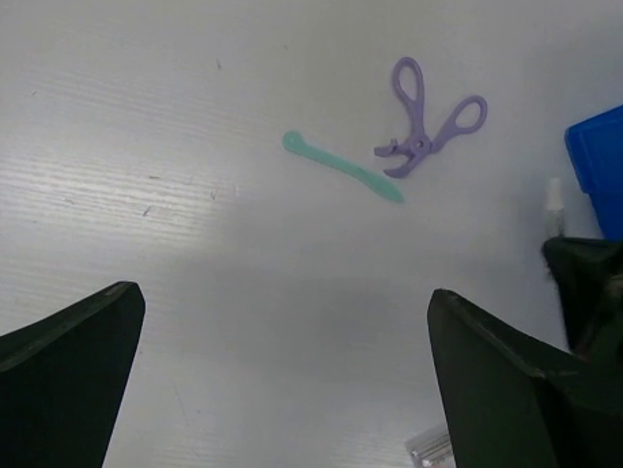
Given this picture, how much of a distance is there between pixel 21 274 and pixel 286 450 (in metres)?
0.236

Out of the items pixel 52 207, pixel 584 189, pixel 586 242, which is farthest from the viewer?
pixel 584 189

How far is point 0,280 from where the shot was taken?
1.225ft

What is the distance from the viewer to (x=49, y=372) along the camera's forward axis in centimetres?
9.5

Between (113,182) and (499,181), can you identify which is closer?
(113,182)

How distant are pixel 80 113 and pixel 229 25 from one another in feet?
0.413

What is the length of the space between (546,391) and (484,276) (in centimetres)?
36.6

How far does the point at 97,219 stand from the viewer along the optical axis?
1.258 feet

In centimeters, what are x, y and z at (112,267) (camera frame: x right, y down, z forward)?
(-14.5, 2.4, 38.6)

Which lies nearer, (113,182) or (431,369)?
(113,182)

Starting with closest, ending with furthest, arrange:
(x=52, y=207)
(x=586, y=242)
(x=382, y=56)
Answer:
(x=586, y=242)
(x=52, y=207)
(x=382, y=56)

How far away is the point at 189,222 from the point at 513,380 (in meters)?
0.327

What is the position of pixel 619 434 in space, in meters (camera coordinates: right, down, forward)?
(0.037, 0.024, 0.063)

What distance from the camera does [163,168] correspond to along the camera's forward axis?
0.390 metres

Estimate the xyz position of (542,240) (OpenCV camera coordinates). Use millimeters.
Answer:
(189, 5, 440)

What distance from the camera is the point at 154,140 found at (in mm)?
389

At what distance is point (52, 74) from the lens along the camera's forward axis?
0.376 meters

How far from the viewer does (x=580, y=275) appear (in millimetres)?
299

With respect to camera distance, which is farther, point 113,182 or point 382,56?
point 382,56

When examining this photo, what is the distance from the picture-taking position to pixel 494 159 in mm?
432

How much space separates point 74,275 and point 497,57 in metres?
0.367

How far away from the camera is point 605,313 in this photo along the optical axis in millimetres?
243

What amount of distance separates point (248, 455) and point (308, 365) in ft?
0.269
